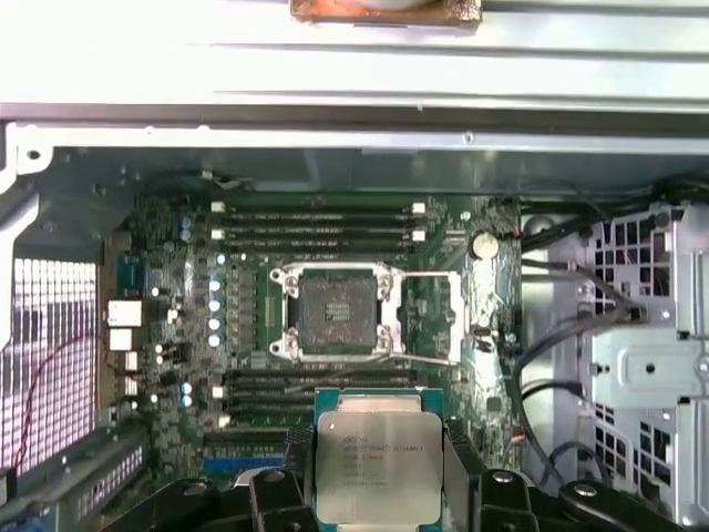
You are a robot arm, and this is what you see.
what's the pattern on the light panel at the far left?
It has a grid of small perforations.
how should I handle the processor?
By its edges, don't touch the contacts.
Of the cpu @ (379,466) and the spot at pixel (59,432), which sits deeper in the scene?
the spot at pixel (59,432)
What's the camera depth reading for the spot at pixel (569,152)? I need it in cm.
19.6 centimeters
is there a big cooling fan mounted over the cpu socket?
No, the socket is uncovered.
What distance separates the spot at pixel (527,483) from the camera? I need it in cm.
11.2 centimeters
